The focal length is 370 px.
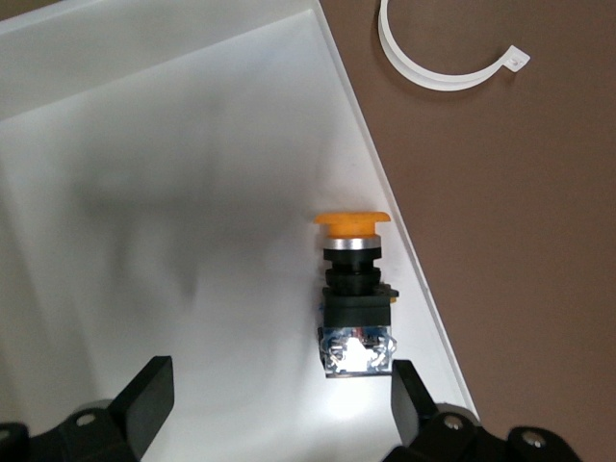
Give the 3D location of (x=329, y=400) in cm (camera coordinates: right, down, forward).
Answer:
(1.1, 9.4, 20.6)

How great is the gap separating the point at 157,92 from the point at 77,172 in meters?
0.06

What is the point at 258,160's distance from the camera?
21.0cm

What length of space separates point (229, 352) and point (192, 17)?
0.584ft

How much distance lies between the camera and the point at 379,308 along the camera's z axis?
0.18 meters

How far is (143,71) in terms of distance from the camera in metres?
0.21

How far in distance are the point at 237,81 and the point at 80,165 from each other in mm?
99

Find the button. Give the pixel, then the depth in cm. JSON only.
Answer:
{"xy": [353, 299], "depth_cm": 18.0}

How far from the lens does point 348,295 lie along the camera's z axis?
181 mm

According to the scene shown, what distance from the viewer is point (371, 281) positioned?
0.18 metres

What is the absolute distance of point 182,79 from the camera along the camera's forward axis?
0.687ft

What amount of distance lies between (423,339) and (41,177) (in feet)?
0.76

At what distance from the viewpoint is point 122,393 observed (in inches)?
4.73

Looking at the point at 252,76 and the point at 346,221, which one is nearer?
the point at 346,221

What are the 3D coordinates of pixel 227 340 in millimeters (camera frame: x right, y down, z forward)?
(-46, 60, 206)

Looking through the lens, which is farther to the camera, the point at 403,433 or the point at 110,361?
the point at 110,361

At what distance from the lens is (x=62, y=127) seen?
0.21 metres
